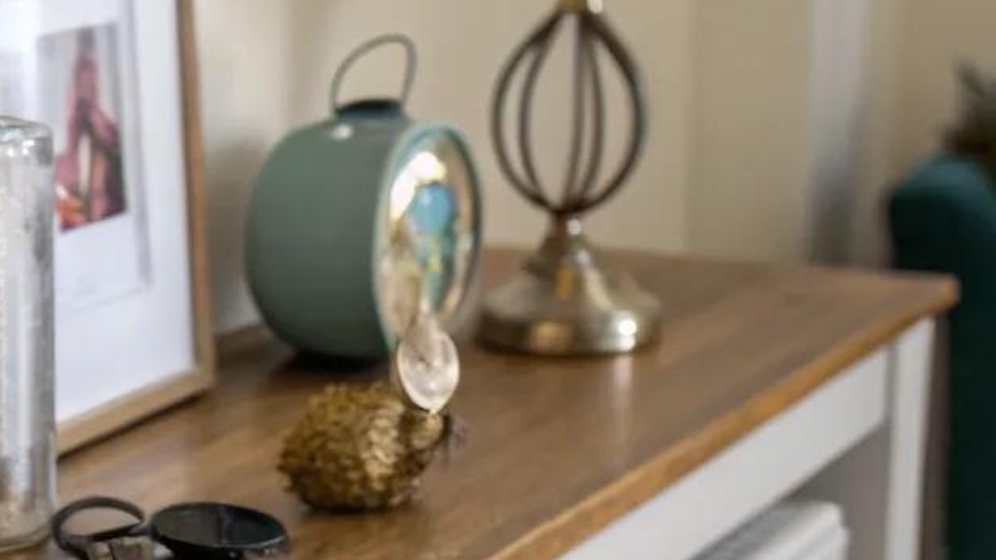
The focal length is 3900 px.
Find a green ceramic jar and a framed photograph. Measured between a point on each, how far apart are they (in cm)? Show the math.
Green ceramic jar: pixel (364, 223), depth ≈ 210.4 cm
Framed photograph: pixel (100, 92), depth ≈ 202.9 cm
Offset in the image plane ≈ 15.5 cm
Depth offset = 210.4 - 202.9 = 7.5 cm
Total distance = sqrt(offset in the image plane^2 + depth offset^2) = sqrt(15.5^2 + 7.5^2) = 17.2 cm
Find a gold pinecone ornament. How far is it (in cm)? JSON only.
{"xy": [377, 427], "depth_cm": 185.6}
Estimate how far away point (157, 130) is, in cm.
208.4
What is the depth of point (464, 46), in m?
2.532
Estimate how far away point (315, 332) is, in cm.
214.6
